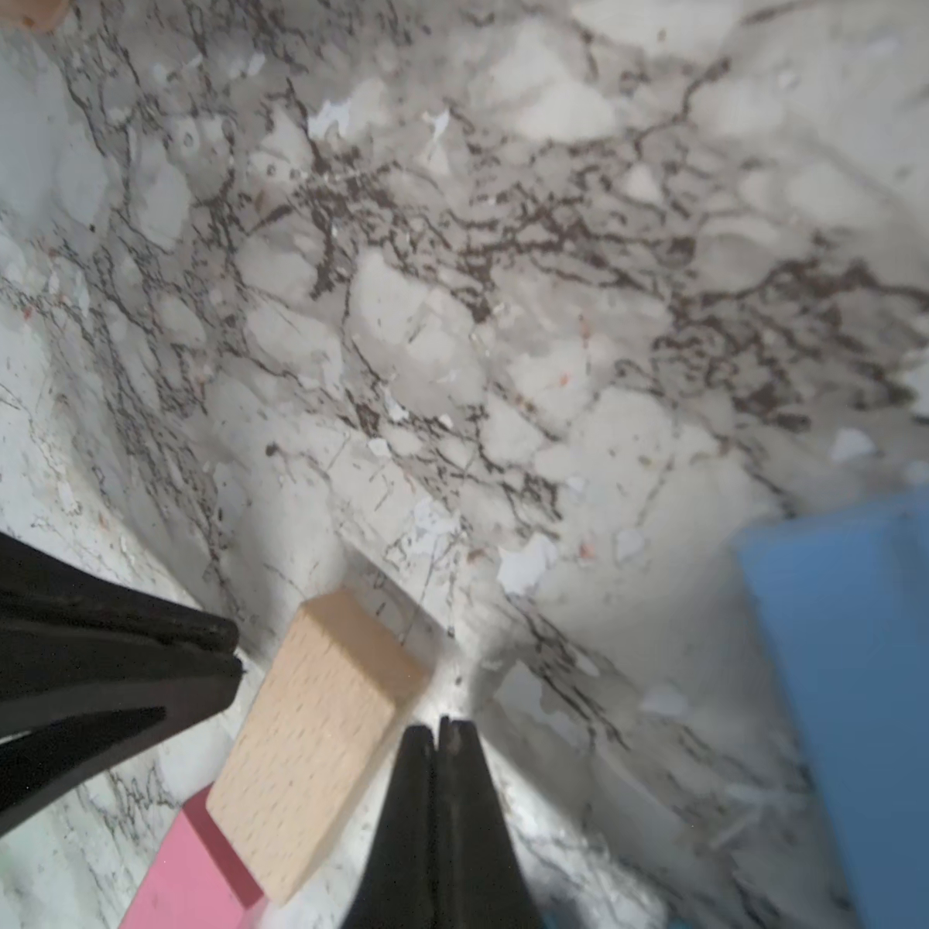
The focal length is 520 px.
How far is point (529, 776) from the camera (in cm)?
10.1
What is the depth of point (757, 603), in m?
0.070
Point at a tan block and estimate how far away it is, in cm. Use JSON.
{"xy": [330, 707], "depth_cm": 10.5}
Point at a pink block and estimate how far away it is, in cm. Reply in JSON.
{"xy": [197, 892], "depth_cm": 12.8}
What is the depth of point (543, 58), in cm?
9.6
